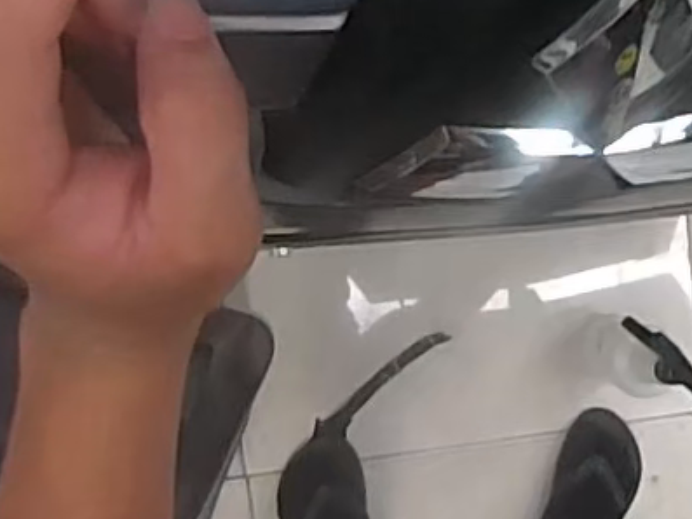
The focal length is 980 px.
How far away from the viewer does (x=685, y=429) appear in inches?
48.50

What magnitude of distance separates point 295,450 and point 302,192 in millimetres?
910

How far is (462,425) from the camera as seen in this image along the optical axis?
124.5cm

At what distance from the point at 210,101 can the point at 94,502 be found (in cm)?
12.7

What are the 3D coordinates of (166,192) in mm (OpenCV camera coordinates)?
(-41, -16, 233)

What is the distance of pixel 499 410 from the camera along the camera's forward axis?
1247mm

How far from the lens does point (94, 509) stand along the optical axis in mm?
285

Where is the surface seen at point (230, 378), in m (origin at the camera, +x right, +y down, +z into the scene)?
(-0.126, 0.133, 1.096)

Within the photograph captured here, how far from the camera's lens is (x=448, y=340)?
1232 millimetres

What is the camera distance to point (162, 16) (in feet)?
0.754

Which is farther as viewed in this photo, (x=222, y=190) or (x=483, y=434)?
(x=483, y=434)

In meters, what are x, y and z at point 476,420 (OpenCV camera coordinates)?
(0.170, 0.208, 1.245)

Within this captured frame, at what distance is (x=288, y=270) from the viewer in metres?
1.227

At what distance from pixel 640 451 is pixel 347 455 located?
378 millimetres

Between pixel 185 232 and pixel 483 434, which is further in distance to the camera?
pixel 483 434

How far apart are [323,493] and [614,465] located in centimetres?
37.4

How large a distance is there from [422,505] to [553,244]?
14.78 inches

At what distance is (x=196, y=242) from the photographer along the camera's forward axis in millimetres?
236

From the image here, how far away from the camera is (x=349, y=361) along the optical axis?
122.5 centimetres

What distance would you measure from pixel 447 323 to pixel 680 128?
3.034ft
